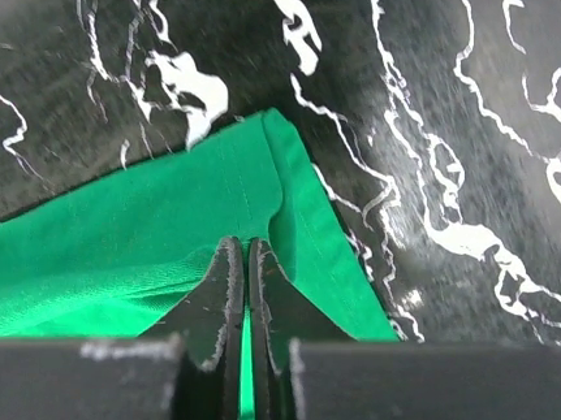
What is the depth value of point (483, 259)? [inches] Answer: 9.4
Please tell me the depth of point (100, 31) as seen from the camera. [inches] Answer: 8.5
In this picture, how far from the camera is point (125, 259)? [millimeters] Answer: 240
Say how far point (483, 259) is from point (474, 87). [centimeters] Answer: 7.9
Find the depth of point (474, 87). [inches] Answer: 8.5
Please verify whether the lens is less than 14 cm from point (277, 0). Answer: no
